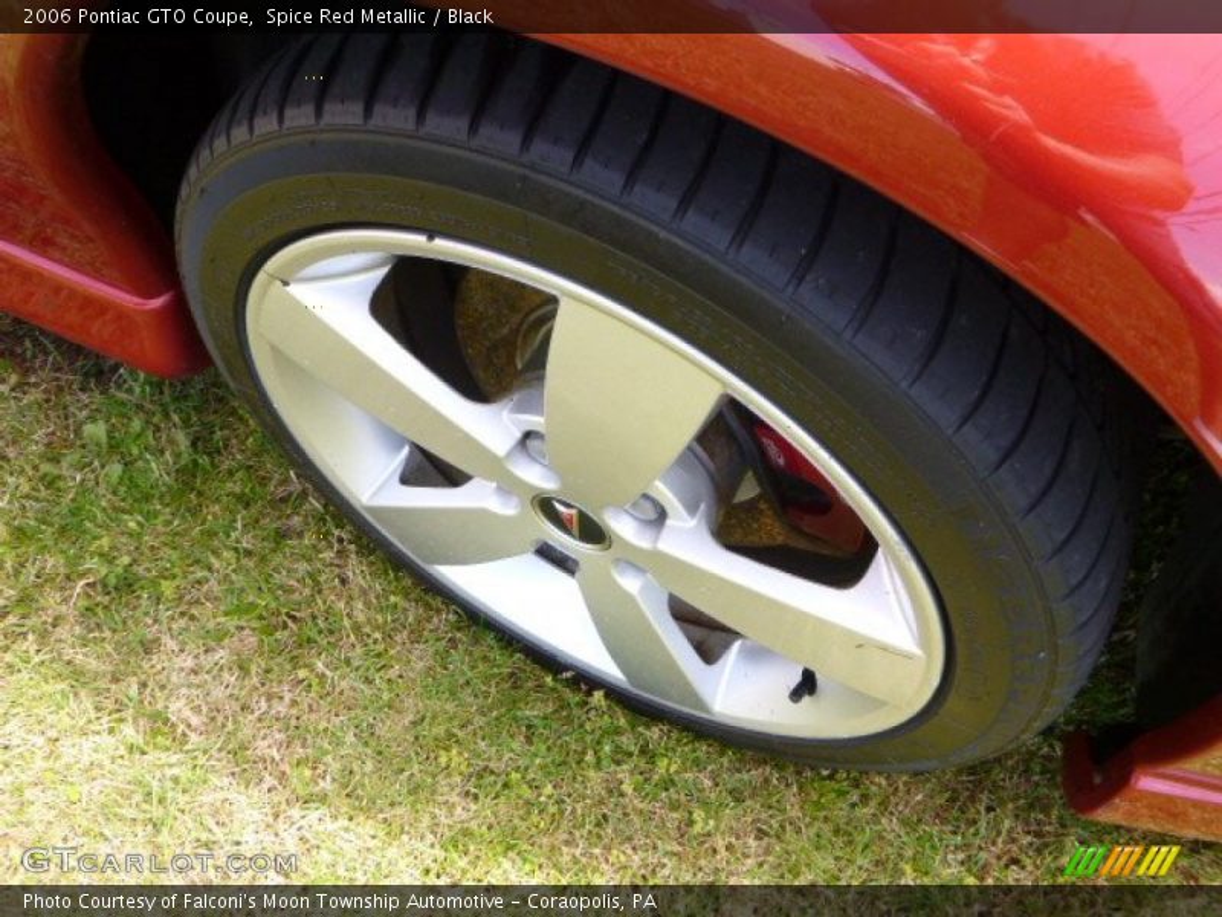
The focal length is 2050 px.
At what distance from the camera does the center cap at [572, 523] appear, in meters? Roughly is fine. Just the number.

1.38

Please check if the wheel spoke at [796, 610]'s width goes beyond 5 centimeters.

yes

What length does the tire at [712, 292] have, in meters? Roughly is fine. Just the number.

0.57

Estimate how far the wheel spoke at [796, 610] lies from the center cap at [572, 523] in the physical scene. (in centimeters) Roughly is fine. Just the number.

17

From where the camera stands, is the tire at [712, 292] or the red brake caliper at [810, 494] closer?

tire

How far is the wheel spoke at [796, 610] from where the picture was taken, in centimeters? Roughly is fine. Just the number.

131

